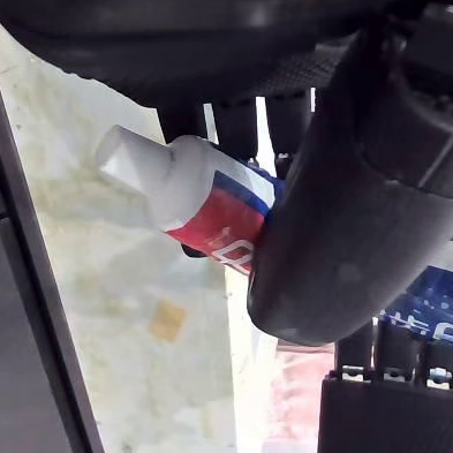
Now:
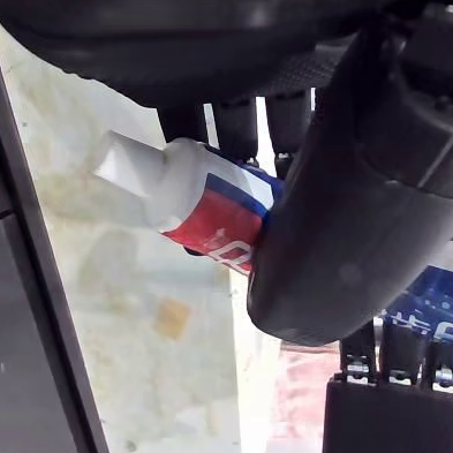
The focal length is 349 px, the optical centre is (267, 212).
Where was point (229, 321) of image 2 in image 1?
[225, 322]
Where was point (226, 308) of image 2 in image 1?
[222, 310]
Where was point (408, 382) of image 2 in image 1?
[402, 379]
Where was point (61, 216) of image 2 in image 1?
[57, 219]
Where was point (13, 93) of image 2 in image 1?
[7, 96]
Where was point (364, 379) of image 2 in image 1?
[360, 376]
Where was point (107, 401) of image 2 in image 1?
[103, 404]
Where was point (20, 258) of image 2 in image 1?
[14, 261]
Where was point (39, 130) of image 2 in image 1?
[34, 134]
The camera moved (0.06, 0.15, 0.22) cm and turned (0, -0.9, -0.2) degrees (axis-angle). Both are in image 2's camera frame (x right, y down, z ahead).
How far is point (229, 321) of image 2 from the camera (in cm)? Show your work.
In image 1: (225, 322)
Lens distortion: small
Without the rotation = (225, 322) rotated by (0, 0.9, 0.2) degrees = (230, 322)
Shift in x = 230 − 229 = 1 px, too small to triangulate
Depth by eye ≈ 26.5 cm
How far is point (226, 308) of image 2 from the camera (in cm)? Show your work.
In image 1: (222, 310)
Lens distortion: small
Without the rotation = (222, 310) rotated by (0, 0.9, 0.2) degrees = (227, 310)
Shift in y = 310 − 308 = 2 px, too small to triangulate
Depth by eye ≈ 26.2 cm
